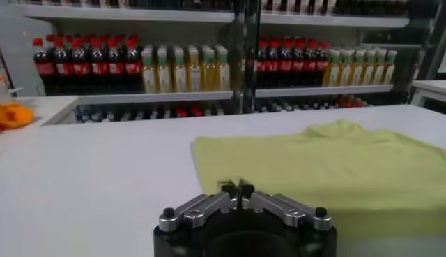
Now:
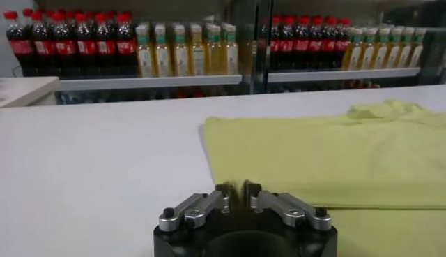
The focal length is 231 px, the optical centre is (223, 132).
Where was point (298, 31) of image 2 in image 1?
[283, 53]
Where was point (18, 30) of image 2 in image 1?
[43, 54]
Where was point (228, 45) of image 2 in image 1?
[221, 66]
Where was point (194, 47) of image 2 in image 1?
[192, 68]
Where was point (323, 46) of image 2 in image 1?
[305, 66]
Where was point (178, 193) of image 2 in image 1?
[173, 188]
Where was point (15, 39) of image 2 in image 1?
[41, 62]
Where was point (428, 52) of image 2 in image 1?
[400, 70]
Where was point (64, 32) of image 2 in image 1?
[81, 55]
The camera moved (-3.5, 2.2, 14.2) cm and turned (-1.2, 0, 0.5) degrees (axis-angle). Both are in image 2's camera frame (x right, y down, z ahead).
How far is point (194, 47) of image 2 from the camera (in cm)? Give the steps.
Same point in image 1: (192, 68)
Lens distortion: small
With the camera's turn undone = (192, 68) rotated by (1.2, 0, -0.5) degrees = (191, 63)
Shift in y = 63 − 47 = 16 px
Pixels from centre = 63 − 132 = -69 px
Depth = (focal length × move down − pixels from centre × move ahead) ÷ shift = (231 × 2.2 − (-69) × 14.2) ÷ 16 = (508.2 − (-979.8)) ÷ 16 = 1488 ÷ 16 = 93.0 cm
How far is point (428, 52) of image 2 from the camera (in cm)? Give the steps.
Same point in image 1: (400, 70)
Lens distortion: small
With the camera's turn undone = (400, 70) rotated by (1.2, 0, -0.5) degrees = (400, 63)
Shift in x = 400 − 428 = -28 px
Pixels from centre = 400 − 223 = 177 px
Depth = (focal length × move right − pixels from centre × move ahead) ÷ shift = (231 × (-3.5) − 177 × 14.2) ÷ (-28) = (-808.5 − 2513.4) ÷ (-28) = -3321.9 ÷ (-28) = 118.6 cm
